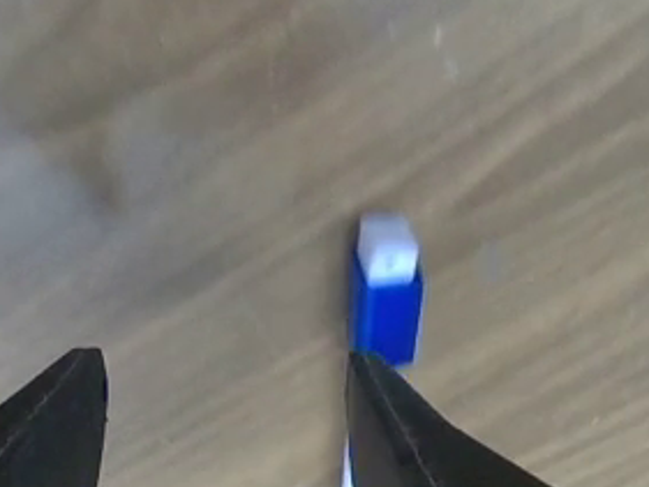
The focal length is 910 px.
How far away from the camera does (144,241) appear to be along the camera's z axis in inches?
6.72

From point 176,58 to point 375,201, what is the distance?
0.158 ft

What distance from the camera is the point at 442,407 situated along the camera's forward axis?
21.4 centimetres

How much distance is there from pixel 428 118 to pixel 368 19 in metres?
0.02

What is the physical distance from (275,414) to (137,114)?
0.269 feet

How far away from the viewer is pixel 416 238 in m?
0.18

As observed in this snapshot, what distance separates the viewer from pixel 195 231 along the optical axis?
0.563ft

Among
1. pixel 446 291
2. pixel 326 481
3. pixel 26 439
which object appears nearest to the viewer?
pixel 26 439

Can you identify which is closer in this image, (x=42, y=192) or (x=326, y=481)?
(x=42, y=192)

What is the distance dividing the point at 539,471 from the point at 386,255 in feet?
0.32

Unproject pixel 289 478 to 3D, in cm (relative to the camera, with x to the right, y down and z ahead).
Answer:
(-0.9, 5.7, 22.0)

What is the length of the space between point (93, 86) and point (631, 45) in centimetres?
9.5

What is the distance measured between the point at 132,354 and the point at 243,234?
3.7cm

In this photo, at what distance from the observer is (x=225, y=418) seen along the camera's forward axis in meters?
0.20

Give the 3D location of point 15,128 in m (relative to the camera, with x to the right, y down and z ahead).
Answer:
(-0.053, -0.020, 0.152)

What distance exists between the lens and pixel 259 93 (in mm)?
157

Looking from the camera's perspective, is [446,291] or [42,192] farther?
[446,291]

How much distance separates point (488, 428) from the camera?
0.727ft

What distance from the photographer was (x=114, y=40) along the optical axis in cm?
14.6

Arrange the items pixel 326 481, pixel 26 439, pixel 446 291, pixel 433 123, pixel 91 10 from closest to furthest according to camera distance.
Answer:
pixel 26 439 < pixel 91 10 < pixel 433 123 < pixel 446 291 < pixel 326 481

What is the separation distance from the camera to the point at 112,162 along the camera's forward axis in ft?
0.52

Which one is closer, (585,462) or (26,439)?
(26,439)

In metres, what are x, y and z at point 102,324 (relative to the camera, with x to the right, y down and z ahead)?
(-0.045, 0.016, 0.181)
